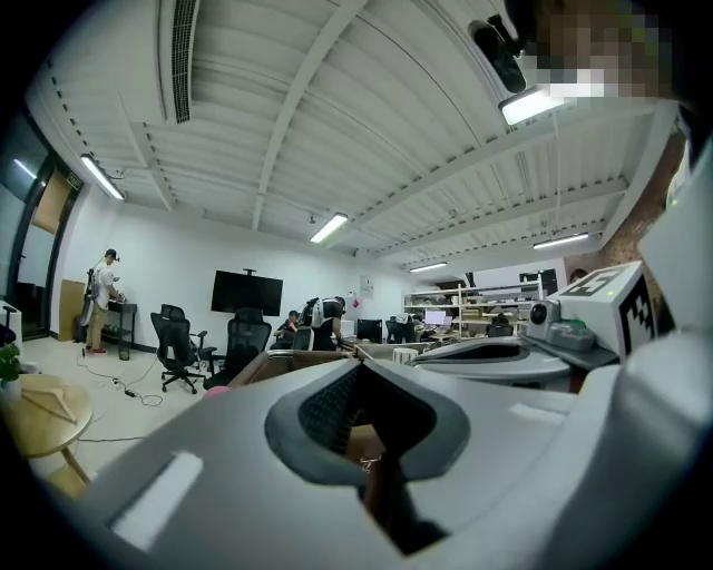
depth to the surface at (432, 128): 1.39 meters
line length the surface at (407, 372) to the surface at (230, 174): 3.17 meters
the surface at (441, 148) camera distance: 1.62 meters
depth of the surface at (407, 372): 0.08 meters
